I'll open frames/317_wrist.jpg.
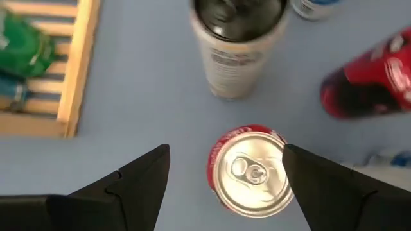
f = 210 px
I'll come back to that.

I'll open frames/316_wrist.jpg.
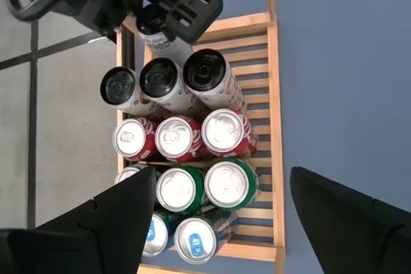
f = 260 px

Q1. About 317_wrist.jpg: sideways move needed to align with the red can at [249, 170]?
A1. 16 mm right or so.

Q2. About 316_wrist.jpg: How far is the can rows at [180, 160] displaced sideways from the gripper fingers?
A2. Around 35 mm left.

